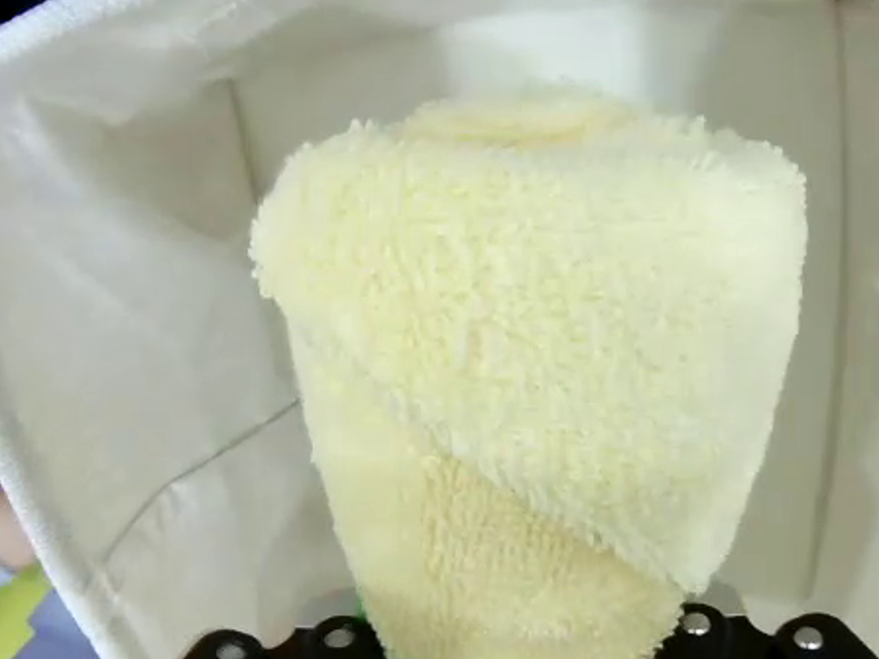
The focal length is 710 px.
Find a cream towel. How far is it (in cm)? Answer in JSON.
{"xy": [535, 290], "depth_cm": 7.7}
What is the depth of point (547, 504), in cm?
8.6
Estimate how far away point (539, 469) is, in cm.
8.4
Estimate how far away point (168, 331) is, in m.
0.193
